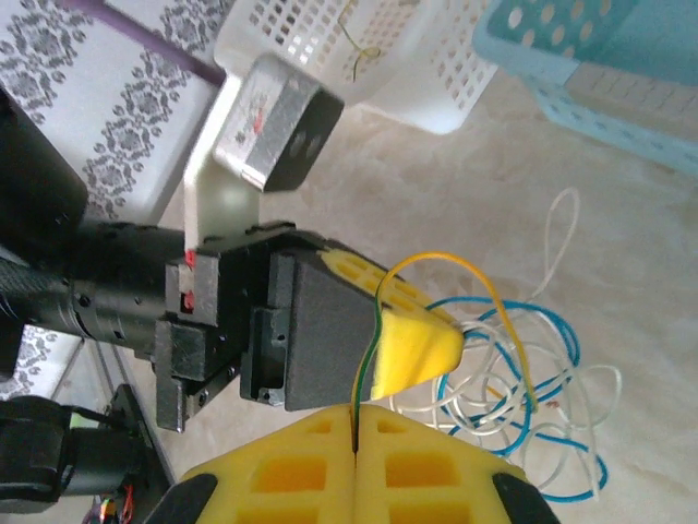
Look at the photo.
1. Work out how far point (413, 150) is from the camera's viewpoint.
[a] 74 cm
[b] 49 cm
[c] 33 cm
c
2. Point (107, 145) and point (271, 187): which of them is farther from the lens?
[a] point (271, 187)
[b] point (107, 145)
b
3. What is the distance between the camera and point (312, 469)?
[a] 12 cm
[b] 7 cm
b
4. How far is point (395, 189) from where the picture was taken?
[a] 62 cm
[b] 219 cm
[c] 116 cm
[d] 33 cm
d
5. how far point (107, 145) from point (413, 150)
[a] 102 cm
[b] 12 cm
[c] 50 cm
[d] 24 cm
c
6. Which of point (383, 357) and point (412, 57) is the camera farther from?
[a] point (383, 357)
[b] point (412, 57)
b
